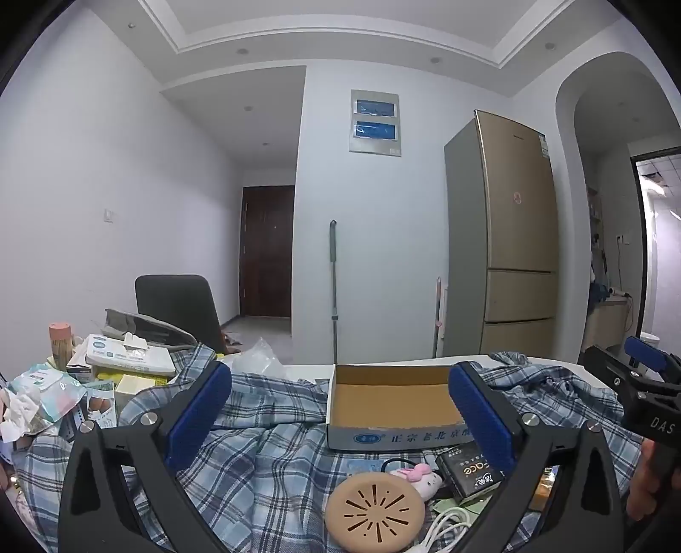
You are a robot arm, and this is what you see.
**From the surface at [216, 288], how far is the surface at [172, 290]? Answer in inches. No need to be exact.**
About 101 in

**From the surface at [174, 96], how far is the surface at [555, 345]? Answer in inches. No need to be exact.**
About 136 in

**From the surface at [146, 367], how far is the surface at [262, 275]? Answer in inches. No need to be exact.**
About 152 in

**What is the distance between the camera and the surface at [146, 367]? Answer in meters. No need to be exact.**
About 0.33 m

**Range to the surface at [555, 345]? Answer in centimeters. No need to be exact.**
About 122 cm

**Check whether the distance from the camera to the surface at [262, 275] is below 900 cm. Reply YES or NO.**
YES

